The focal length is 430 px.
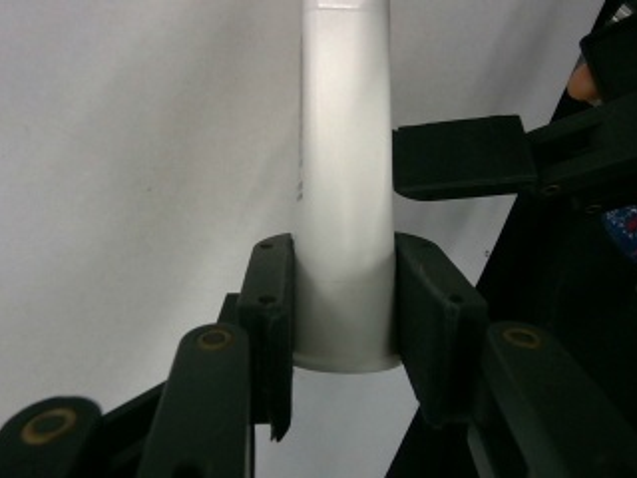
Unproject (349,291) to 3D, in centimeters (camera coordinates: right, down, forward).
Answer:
(0.6, 1.0, 7.9)

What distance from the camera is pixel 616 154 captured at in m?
0.120

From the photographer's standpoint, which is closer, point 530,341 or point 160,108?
point 530,341

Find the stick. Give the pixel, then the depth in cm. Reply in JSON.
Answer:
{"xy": [343, 180], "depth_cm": 8.0}

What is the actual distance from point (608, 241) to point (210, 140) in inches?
9.90

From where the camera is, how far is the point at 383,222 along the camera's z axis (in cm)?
8.2

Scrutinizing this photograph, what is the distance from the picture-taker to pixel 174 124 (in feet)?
0.557

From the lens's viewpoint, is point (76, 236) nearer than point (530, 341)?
No

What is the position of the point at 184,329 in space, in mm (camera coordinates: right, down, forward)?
(-53, 35, 167)

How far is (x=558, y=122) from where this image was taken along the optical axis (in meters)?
0.128

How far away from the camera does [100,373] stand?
0.521ft

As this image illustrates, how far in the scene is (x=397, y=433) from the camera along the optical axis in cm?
18.7

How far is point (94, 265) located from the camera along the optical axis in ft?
0.525

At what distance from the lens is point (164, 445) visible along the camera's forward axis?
4.8 centimetres

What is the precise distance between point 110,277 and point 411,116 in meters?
0.144

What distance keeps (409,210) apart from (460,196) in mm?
60

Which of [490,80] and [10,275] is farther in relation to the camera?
[490,80]
